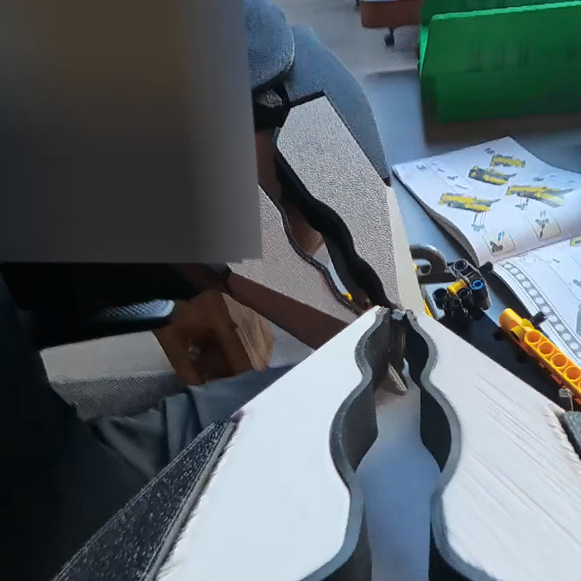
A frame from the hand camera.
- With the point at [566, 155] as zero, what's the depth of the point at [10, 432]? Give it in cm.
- approximately -17.9 cm
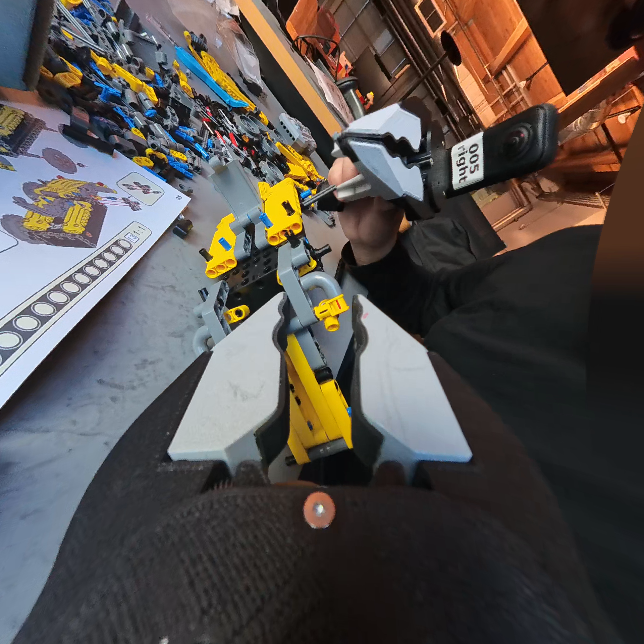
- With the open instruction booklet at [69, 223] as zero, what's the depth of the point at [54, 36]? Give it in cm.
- approximately 4.7 cm
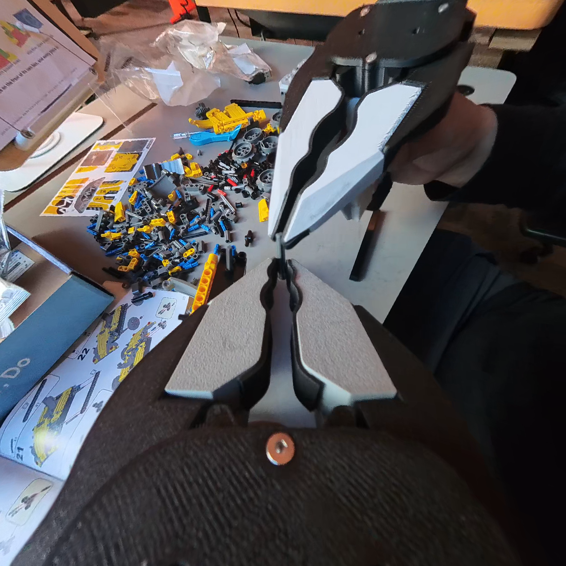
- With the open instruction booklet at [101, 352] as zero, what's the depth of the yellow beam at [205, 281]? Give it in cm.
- approximately -4.1 cm
